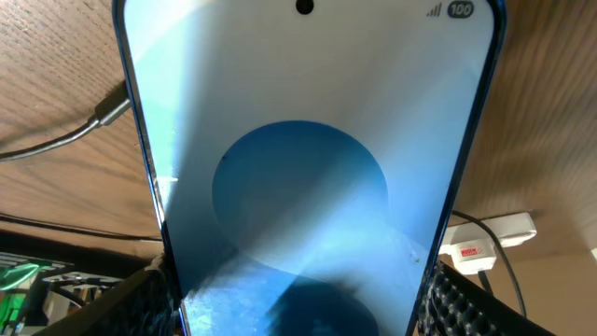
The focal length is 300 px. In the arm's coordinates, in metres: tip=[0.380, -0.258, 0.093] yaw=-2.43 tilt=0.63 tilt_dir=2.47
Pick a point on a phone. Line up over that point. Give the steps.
Phone: pixel (308, 99)
Spot straight below the gripper: (298, 275)
Offset right in the image ~ 0.005 m
Offset up in the image ~ 0.049 m
Image right, in the arm's axes = (cos(yaw), sin(yaw)) = (cos(-2.43), sin(-2.43)) = (-0.757, -0.653)
Image up, in the arm's axes = (-sin(yaw), cos(yaw)) = (0.653, -0.757)
Move = offset right * image right + offset up * image up = 0.005 * (-0.757, -0.653) + 0.049 * (0.653, -0.757) = (0.028, -0.040) m
Goal = tip + move = (0.380, -0.258) + (0.028, -0.040) = (0.408, -0.298) m
Distance to move = sqrt(0.028**2 + (-0.040)**2) = 0.049 m
Lined up to begin with (within 0.02 m)? 0.049 >= 0.02, so no
